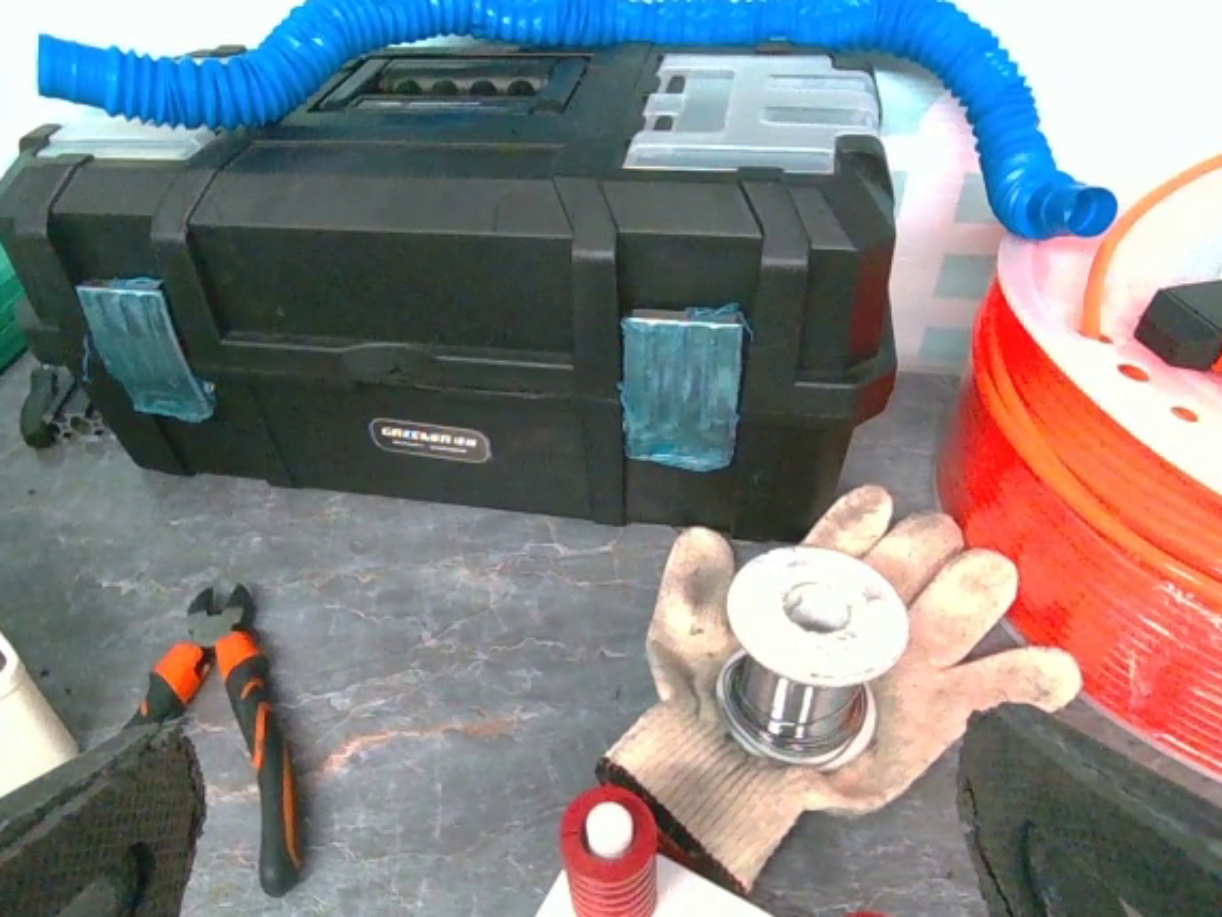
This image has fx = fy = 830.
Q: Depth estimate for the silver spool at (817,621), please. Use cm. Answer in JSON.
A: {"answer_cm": 29.9}
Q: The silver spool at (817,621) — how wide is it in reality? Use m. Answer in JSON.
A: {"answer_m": 0.050}
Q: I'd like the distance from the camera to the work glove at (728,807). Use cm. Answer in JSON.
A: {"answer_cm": 30.2}
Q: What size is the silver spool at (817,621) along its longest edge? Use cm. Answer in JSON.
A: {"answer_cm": 8.3}
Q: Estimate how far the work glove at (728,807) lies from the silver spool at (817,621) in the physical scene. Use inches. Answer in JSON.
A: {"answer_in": 3.0}
